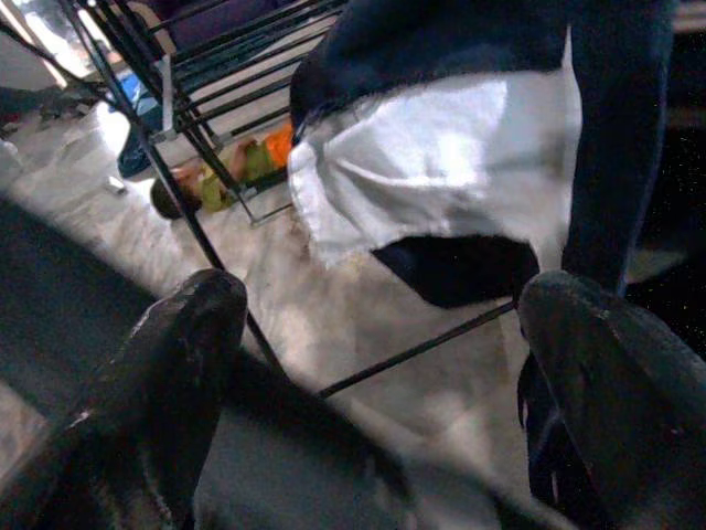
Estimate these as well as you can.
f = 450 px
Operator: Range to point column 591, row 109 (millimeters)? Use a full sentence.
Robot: The camera sees point column 591, row 109 at a depth of 164mm.
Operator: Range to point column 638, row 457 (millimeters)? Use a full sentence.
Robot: The camera sees point column 638, row 457 at a depth of 65mm.
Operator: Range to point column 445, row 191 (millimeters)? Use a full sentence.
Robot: The camera sees point column 445, row 191 at a depth of 233mm.
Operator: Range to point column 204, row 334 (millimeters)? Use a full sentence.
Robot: The camera sees point column 204, row 334 at a depth of 77mm.
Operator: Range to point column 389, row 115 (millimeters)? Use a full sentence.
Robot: The camera sees point column 389, row 115 at a depth of 227mm.
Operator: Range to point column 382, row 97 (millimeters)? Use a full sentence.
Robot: The camera sees point column 382, row 97 at a depth of 226mm.
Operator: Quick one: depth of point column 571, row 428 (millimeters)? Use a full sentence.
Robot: The camera sees point column 571, row 428 at a depth of 81mm.
